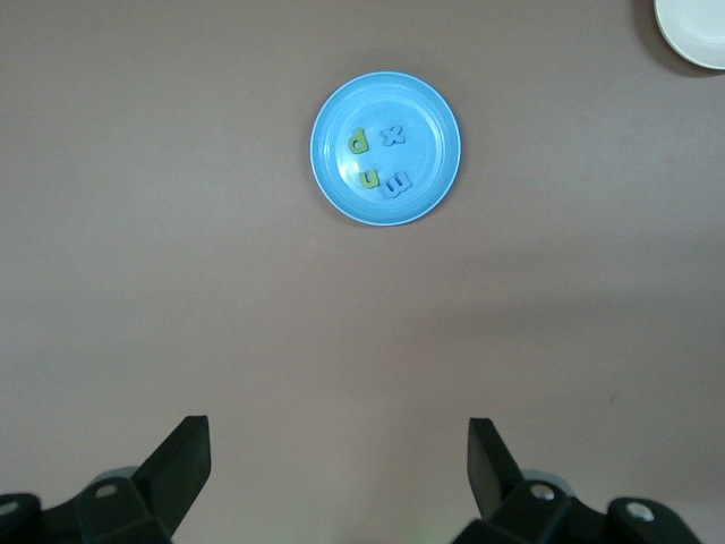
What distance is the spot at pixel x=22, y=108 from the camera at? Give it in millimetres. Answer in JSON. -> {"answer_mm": 617}
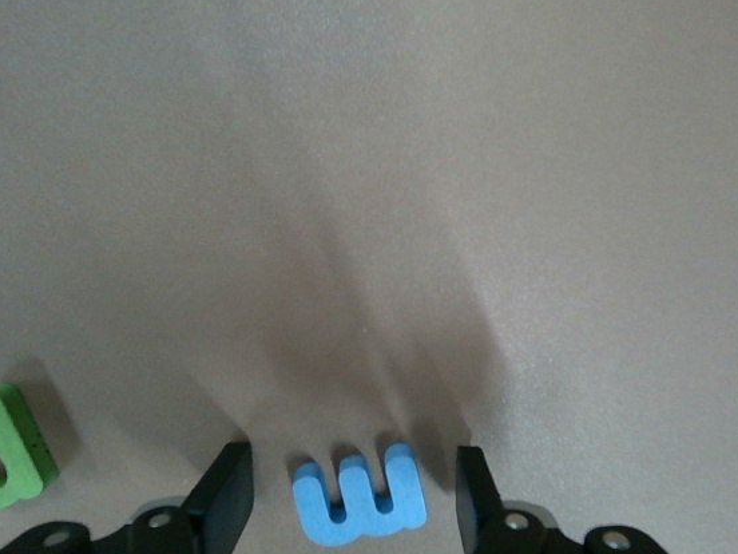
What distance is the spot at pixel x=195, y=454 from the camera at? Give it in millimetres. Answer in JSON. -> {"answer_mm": 151}
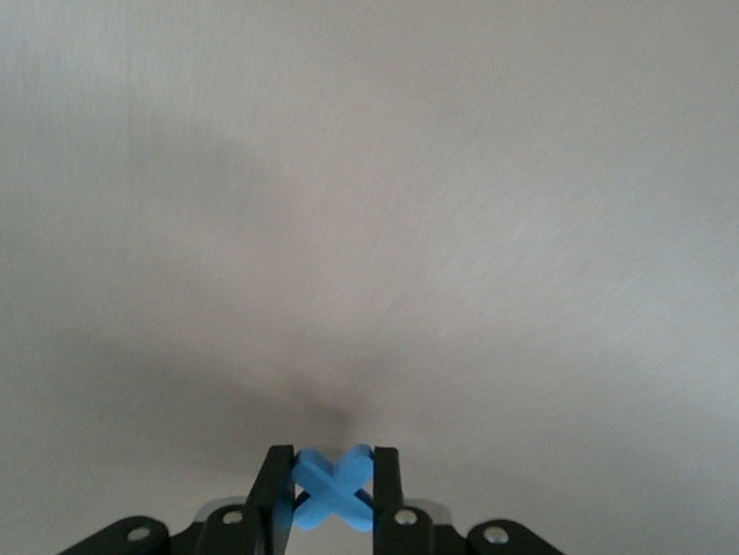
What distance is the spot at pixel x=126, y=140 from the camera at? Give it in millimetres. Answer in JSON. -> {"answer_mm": 157}
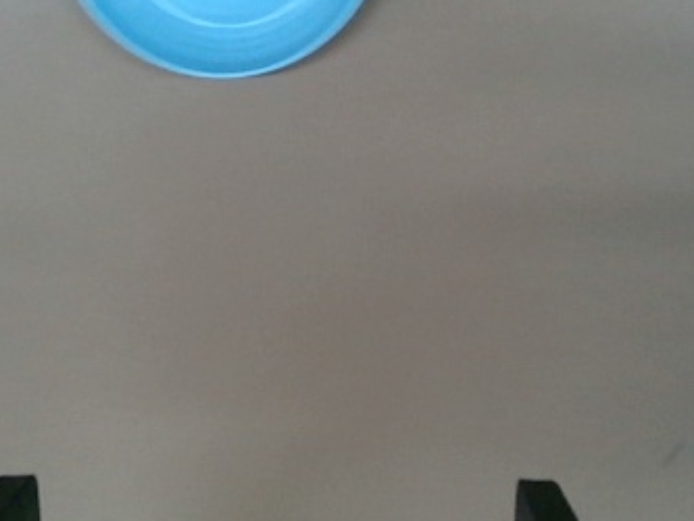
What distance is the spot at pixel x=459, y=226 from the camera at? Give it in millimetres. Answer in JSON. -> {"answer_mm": 550}
